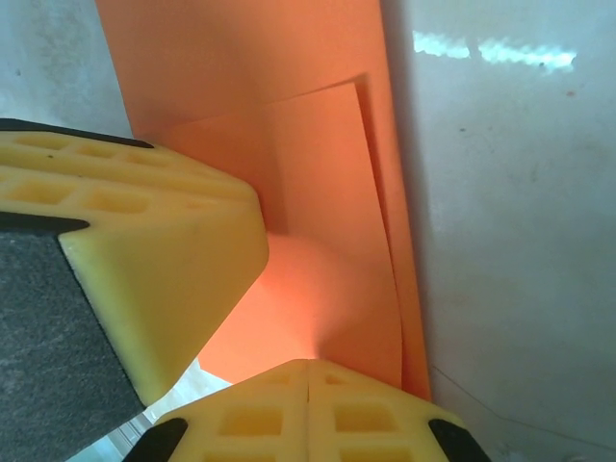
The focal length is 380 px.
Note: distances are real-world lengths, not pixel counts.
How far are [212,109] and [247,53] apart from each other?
0.02 meters

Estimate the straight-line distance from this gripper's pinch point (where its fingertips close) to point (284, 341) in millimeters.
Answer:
13

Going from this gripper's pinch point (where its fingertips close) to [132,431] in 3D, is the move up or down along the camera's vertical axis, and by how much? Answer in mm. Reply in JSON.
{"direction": "down", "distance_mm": 96}

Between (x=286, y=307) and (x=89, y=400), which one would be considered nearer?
(x=89, y=400)

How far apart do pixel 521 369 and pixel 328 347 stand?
0.137 ft

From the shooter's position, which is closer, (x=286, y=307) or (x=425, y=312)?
(x=425, y=312)

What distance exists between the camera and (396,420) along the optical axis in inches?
2.57

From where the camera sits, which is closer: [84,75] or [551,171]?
[551,171]

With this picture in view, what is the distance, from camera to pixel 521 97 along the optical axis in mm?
52

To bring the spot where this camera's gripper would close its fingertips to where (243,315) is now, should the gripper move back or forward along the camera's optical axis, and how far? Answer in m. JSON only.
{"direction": "forward", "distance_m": 0.019}

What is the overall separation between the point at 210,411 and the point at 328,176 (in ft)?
0.16

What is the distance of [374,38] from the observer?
0.201 feet

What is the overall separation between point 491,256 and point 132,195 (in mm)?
65

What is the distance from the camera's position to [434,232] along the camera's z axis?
66 millimetres

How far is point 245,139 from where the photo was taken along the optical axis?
8.7cm

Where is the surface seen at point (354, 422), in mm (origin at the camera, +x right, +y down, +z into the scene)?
(9, 35, 71)

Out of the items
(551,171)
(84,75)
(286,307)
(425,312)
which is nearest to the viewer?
(551,171)

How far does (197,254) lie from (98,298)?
0.061ft

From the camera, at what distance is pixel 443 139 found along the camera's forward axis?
0.06m

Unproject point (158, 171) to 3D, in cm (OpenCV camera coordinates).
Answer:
(-3.3, -1.4, 8.3)

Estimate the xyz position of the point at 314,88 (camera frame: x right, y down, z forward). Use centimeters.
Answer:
(0.1, -2.8, 7.1)

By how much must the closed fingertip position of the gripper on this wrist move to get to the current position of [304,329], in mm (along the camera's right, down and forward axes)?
(-2, -12, 1)

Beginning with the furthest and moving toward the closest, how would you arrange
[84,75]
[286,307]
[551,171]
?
[84,75], [286,307], [551,171]

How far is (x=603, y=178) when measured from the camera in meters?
0.05

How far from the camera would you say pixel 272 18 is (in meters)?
0.07

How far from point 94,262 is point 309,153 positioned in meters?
0.04

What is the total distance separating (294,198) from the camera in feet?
0.27
